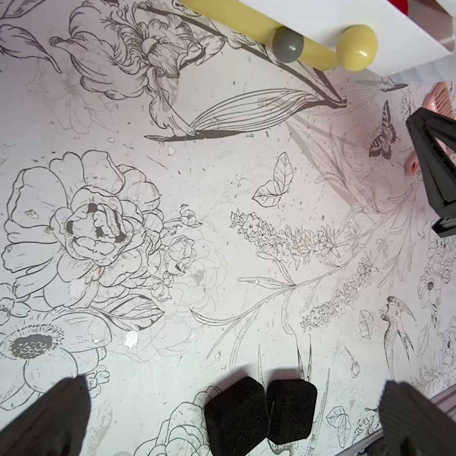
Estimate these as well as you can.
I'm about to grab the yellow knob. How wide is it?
About 3.0 cm.
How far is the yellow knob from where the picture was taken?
About 23.4 cm.
